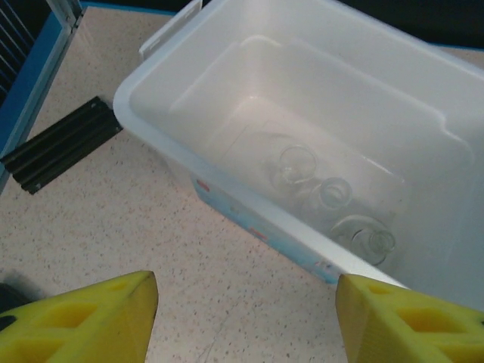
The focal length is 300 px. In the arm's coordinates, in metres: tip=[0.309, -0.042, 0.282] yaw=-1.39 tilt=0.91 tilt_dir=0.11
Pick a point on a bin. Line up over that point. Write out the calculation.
Bin: pixel (249, 200)
Going straight down, the gripper lands at: (226, 310)
Offset right in the image ≈ 0.010 m
Offset up in the image ≈ 0.068 m
Image right, in the arm's axes = (cos(yaw), sin(yaw)) = (cos(-1.39), sin(-1.39)) = (0.180, -0.984)
Image up, in the arm's axes = (-sin(yaw), cos(yaw)) = (0.984, 0.180)
Move = offset right * image right + offset up * image up = 0.010 * (0.180, -0.984) + 0.068 * (0.984, 0.180) = (0.069, 0.002) m
New position = tip + move = (0.309, -0.042) + (0.069, 0.002) = (0.378, -0.040) m
Distance to move = sqrt(0.069^2 + 0.002^2) = 0.069 m
Already lined up (within 0.02 m)? 0.069 >= 0.02, so no
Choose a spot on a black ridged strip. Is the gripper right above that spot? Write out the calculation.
Black ridged strip: pixel (61, 144)
Going straight down, the gripper lands at: (226, 310)
Offset right in the image ≈ -0.229 m
Offset up in the image ≈ 0.202 m
Image right, in the arm's axes = (cos(yaw), sin(yaw)) = (cos(-1.39), sin(-1.39)) = (0.180, -0.984)
Image up, in the arm's axes = (-sin(yaw), cos(yaw)) = (0.984, 0.180)
Move = offset right * image right + offset up * image up = -0.229 * (0.180, -0.984) + 0.202 * (0.984, 0.180) = (0.158, 0.262) m
New position = tip + move = (0.309, -0.042) + (0.158, 0.262) = (0.467, 0.220) m
Distance to move = sqrt(0.158^2 + 0.262^2) = 0.306 m
Lined up (within 0.02 m)? 0.306 >= 0.02, so no
